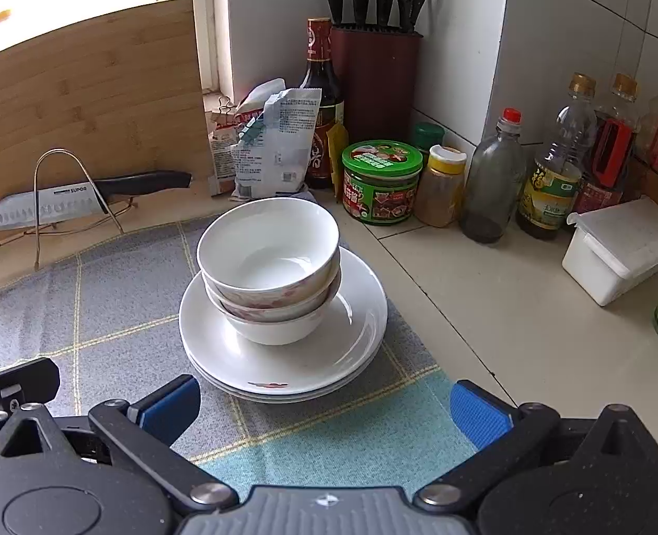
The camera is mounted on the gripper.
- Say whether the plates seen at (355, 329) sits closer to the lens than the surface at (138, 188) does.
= yes
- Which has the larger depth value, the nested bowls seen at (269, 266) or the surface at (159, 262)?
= surface at (159, 262)
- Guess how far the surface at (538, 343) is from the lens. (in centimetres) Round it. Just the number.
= 37
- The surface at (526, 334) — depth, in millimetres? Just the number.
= 376
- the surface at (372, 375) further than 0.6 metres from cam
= no
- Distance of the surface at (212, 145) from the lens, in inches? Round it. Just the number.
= 20
